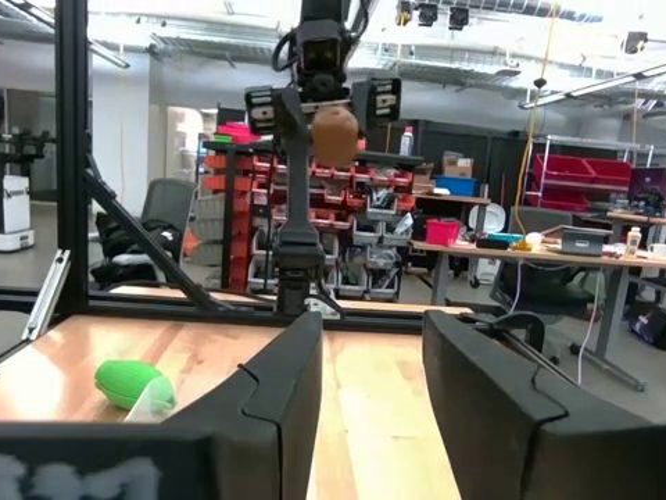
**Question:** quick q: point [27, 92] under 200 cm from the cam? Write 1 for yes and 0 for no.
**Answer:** 0

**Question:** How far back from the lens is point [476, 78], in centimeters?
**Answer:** Looks like 481.3 cm.

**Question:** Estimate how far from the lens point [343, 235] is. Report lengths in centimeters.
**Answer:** Maybe 233.3 cm.

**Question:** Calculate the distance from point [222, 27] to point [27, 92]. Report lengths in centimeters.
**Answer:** Approximately 212.6 cm.

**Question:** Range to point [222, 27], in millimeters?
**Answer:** Approximately 4590 mm.

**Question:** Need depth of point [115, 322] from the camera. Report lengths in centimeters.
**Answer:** Its depth is about 69.8 cm.

